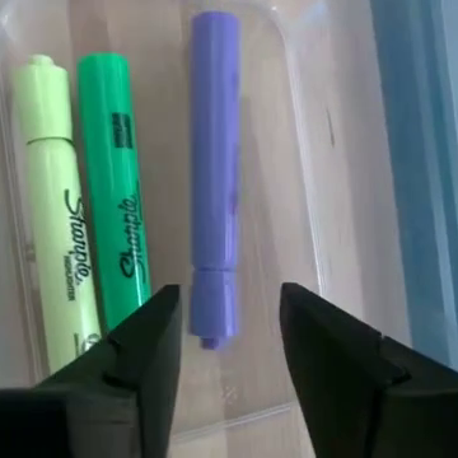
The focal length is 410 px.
Taking error as where the robot ended minus where it should be, in image x increasing rightward: if it should be at the green marker at (117, 202) but ended at the purple marker at (214, 178), is the error negative or positive?
(A) positive
(B) negative
Answer: A
Which side of the yellow marker at (54, 218) do I nudge, left or right, so it ends up closer to the middle of the image?
(A) right
(B) left
Answer: B
For someone facing the lens head-on, which arm, right or left, would have to reach across their body to touch the yellow marker at (54, 218)?
(A) right
(B) left
Answer: B
After rotating the image 360 degrees, is the green marker at (117, 202) on the left or right of the purple marker at (214, 178)?
(A) left
(B) right
Answer: A
